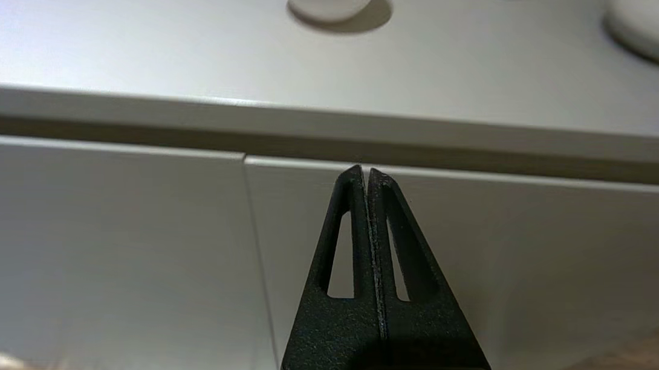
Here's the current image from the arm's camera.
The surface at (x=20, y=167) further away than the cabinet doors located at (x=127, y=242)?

nope

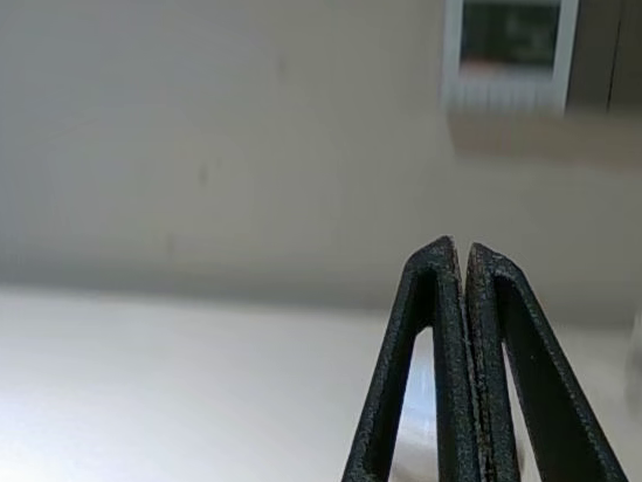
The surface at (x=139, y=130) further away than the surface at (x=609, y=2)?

yep

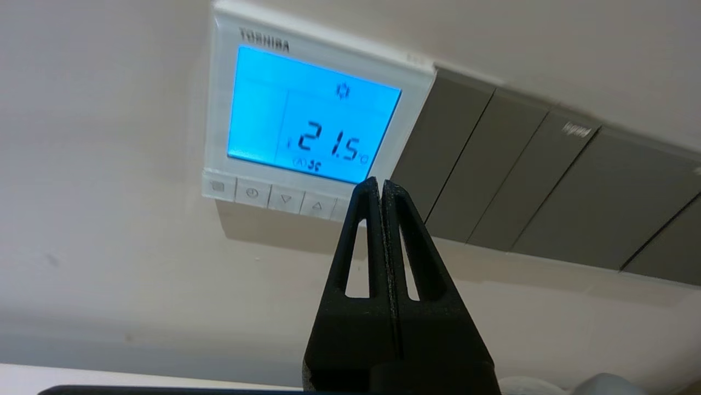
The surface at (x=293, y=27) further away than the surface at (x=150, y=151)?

nope

